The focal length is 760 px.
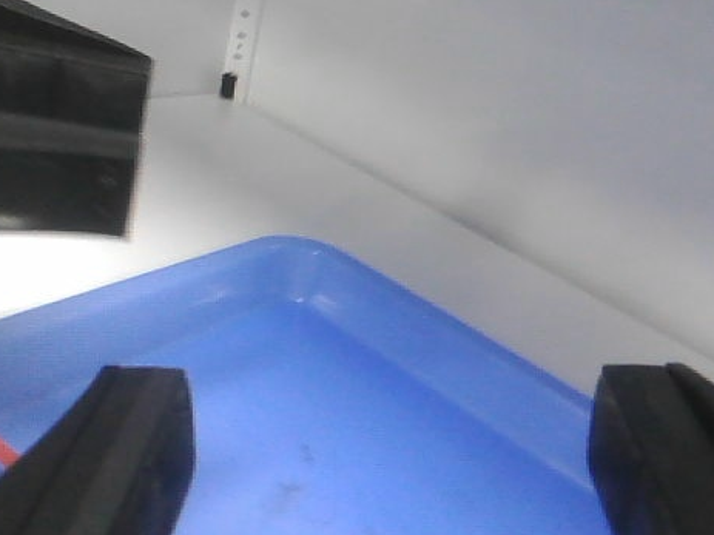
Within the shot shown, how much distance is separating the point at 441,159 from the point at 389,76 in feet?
0.273

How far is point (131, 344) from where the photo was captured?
356mm

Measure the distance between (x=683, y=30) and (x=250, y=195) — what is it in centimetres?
31.3

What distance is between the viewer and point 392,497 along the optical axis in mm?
323

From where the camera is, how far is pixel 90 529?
81 mm

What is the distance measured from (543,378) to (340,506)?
124 millimetres

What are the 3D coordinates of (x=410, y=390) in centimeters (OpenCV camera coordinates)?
(2.7, 6.2, 38.9)

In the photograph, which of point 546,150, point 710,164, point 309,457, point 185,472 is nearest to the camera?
point 185,472

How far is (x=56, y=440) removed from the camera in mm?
94

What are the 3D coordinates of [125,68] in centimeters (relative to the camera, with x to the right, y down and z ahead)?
(-5.4, -4.6, 17.8)

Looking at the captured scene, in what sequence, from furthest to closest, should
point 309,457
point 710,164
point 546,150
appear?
point 546,150, point 710,164, point 309,457

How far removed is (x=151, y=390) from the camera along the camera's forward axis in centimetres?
10.3

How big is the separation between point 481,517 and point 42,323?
198mm

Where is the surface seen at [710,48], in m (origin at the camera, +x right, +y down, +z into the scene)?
(0.222, -0.138, 0.464)

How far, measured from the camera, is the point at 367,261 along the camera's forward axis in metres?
0.508

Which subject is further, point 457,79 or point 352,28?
point 352,28

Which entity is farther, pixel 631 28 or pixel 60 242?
pixel 631 28

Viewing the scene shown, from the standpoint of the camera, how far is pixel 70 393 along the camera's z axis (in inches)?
13.07

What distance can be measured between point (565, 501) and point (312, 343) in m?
0.146

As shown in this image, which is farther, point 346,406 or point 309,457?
point 346,406

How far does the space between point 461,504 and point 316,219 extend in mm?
266

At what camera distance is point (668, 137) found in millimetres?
495

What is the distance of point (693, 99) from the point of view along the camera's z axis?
0.479 m
